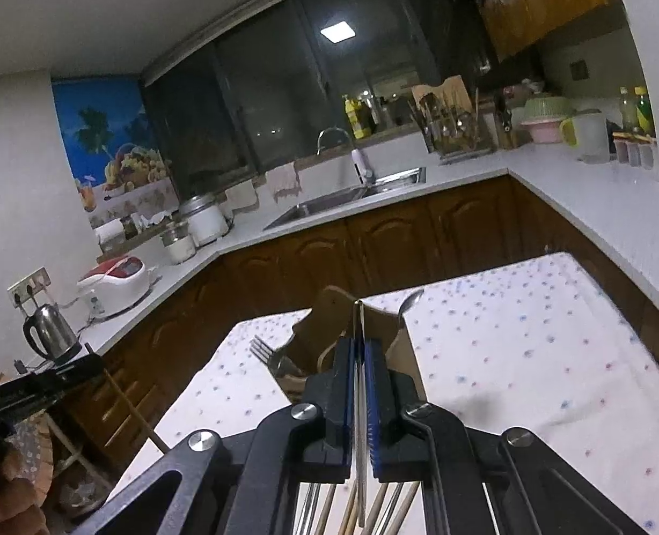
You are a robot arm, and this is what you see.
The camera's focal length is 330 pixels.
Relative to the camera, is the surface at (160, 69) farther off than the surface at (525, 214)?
Yes
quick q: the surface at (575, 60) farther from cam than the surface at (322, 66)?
No
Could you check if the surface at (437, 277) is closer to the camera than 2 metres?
Yes
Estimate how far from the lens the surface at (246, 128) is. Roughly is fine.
2.1 metres, roughly.
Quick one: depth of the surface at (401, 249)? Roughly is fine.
Maybe 1.4 metres.
